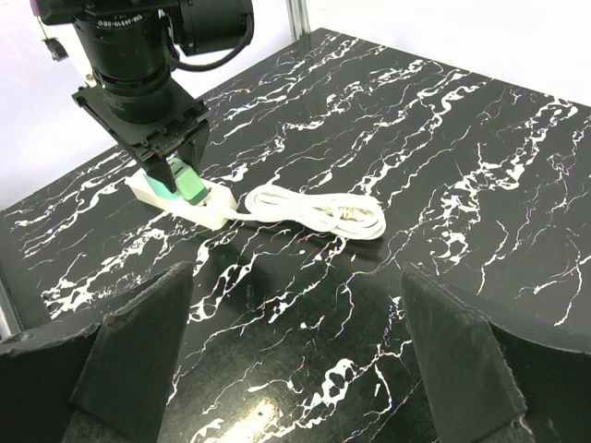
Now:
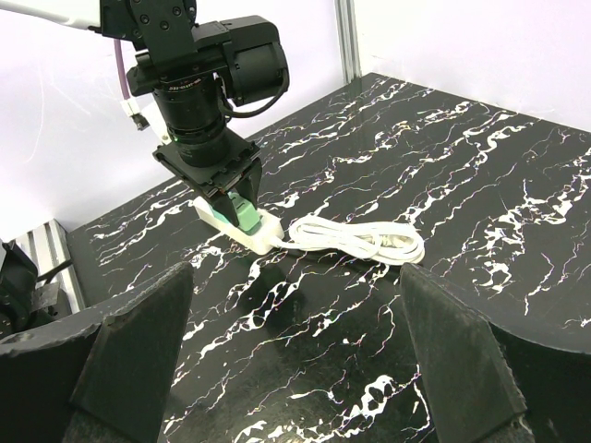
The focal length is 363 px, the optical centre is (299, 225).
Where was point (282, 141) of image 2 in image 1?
[226, 106]
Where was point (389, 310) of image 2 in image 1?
[347, 289]
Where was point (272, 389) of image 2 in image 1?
[228, 384]
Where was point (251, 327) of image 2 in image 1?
[202, 317]
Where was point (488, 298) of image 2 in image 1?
[445, 270]
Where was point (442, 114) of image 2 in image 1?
[396, 74]
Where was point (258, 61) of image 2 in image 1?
moved
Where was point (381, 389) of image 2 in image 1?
[342, 373]
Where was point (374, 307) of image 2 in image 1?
[331, 287]
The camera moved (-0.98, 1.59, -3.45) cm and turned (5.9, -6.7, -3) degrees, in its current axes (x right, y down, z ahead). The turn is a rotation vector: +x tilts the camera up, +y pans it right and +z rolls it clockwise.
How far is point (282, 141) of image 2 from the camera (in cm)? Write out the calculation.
In image 1: (226, 106)
Lens distortion: small
Without the rotation = (226, 106) rotated by (-5.9, 6.7, 3) degrees = (276, 145)
Disparity in x = 276 - 282 = -6 px, too small to triangulate
Estimated depth ~ 70.7 cm
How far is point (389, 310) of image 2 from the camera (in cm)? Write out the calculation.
In image 1: (347, 289)
Lens distortion: small
Without the rotation = (347, 289) rotated by (-5.9, 6.7, 3) degrees = (388, 334)
Disparity in y = 334 - 310 = 24 px
Pixels from centre = 334 - 225 = 109 px
Depth = (focal length * move down - pixels from centre * move ahead) / disparity = (363 * 1.59 - 109 * (-3.45)) / 24 = (577.17 - (-376.05)) / 24 = 953.22 / 24 = 39.7 cm
